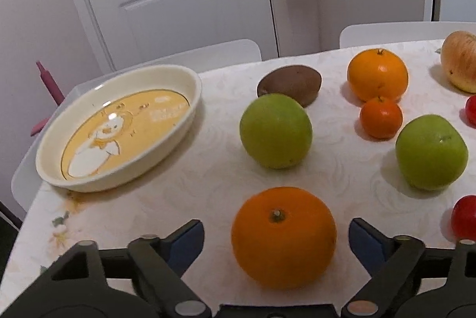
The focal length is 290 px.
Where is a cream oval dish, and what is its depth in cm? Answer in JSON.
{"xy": [118, 127], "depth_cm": 29.8}
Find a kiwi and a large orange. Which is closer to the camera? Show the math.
Kiwi: pixel (289, 84), depth ≈ 26.5 cm
Large orange: pixel (282, 237), depth ≈ 13.9 cm
Depths: 13.9 < 26.5
Closer: large orange
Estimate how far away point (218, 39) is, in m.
1.18
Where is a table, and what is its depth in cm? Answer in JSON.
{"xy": [210, 183], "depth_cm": 22.8}
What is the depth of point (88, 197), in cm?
23.2
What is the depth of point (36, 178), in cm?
23.9
